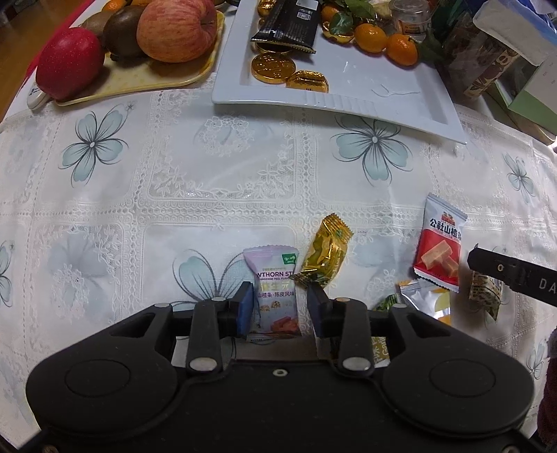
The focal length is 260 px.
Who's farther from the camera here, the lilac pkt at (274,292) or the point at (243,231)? The point at (243,231) is more distant.
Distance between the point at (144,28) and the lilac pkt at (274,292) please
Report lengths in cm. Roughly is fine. I'd say 24 cm.
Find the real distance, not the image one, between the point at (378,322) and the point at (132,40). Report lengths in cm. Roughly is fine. Somewhere around 29 cm.
